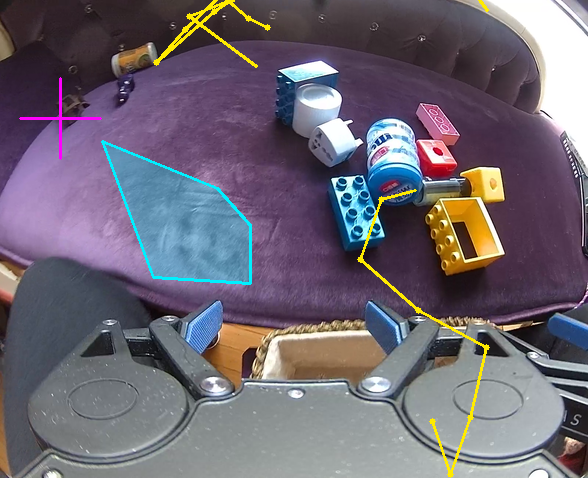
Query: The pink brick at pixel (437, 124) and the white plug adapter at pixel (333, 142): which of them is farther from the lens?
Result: pink brick
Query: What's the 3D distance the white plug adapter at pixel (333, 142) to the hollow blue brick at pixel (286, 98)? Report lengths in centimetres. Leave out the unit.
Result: 7.2
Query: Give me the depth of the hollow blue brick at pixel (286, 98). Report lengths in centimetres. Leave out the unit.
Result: 24.9
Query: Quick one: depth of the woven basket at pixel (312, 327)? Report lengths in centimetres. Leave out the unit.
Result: 19.2
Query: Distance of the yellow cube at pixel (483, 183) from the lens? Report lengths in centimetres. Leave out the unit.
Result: 22.0
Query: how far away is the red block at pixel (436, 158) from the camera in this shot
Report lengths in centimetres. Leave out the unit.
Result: 23.0
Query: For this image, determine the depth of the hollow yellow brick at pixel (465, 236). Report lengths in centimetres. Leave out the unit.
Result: 23.5
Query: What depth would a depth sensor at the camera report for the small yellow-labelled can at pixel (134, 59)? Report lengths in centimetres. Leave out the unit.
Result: 34.4
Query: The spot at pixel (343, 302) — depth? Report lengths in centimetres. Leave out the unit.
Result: 20.8
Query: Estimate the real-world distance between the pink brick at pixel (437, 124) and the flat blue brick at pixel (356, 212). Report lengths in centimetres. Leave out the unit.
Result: 19.2
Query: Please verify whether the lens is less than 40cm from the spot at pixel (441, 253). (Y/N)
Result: Y
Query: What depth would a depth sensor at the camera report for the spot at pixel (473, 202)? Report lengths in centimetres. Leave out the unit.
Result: 22.4
